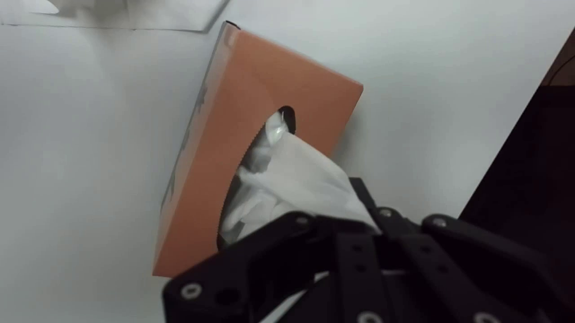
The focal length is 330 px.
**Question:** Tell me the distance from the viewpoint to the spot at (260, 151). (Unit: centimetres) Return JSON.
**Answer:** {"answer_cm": 28.2}

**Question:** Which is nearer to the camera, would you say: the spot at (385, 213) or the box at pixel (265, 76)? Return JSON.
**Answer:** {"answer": "spot at (385, 213)"}

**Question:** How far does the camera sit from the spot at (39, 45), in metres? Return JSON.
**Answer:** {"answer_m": 0.312}

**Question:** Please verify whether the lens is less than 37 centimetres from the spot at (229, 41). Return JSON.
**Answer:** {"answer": true}

